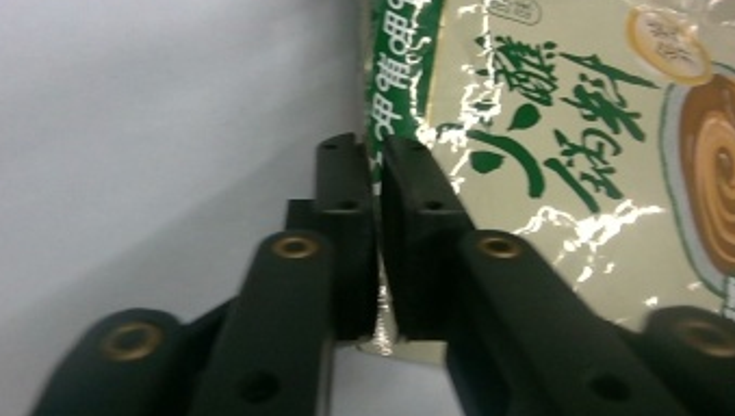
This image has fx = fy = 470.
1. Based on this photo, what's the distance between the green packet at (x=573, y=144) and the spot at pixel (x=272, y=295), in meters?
Somewhere around 0.078 m.
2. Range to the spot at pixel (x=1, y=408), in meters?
Roughly 0.077 m from the viewpoint.
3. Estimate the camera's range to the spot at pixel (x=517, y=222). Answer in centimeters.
About 10.2 cm.
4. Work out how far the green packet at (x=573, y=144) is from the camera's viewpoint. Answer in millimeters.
Around 108 mm.
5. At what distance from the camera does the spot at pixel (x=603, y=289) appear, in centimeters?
Somewhere near 10.4 cm.
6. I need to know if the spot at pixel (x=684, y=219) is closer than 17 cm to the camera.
yes
